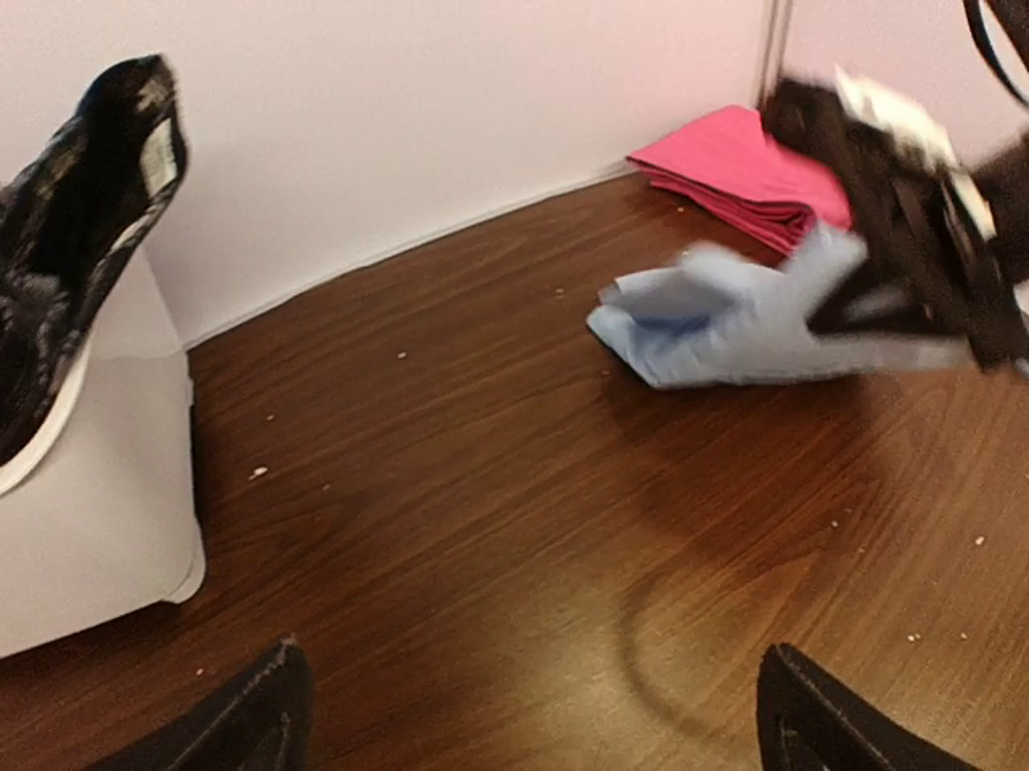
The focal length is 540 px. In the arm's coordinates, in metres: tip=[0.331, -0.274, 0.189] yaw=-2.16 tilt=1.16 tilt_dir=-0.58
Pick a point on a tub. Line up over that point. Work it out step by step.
Tub: at (97, 484)
Going straight down, the gripper lands at: (538, 758)
Error right in the picture ~ -0.191 m
Error up in the picture ~ 0.072 m
Picture right, in the arm's axes = (cos(yaw), sin(yaw)) = (cos(-2.16), sin(-2.16)) = (-0.556, -0.831)
Picture up, in the arm's axes = (-sin(yaw), cos(yaw)) = (0.831, -0.556)
Move = error right * picture right + error up * picture up = -0.191 * (-0.556, -0.831) + 0.072 * (0.831, -0.556) = (0.166, 0.119) m
Goal = tip + move = (0.331, -0.274) + (0.166, 0.119) = (0.497, -0.155) m
Distance to move = sqrt(0.166**2 + 0.119**2) = 0.204 m
Lined up to begin with (within 0.02 m)? 0.204 >= 0.02, so no
